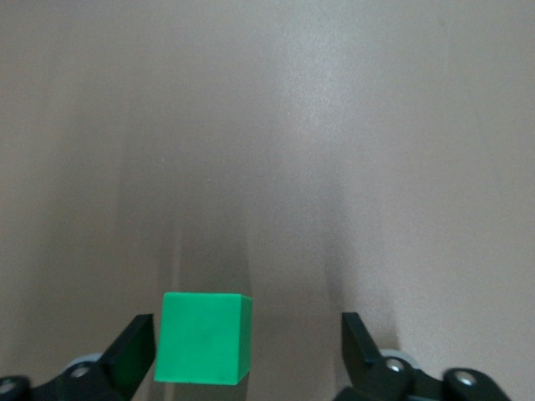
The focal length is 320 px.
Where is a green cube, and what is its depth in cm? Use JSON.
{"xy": [205, 329], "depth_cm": 13.2}
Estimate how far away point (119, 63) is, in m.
0.234
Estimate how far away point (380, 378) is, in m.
0.098
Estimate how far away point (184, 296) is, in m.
0.137
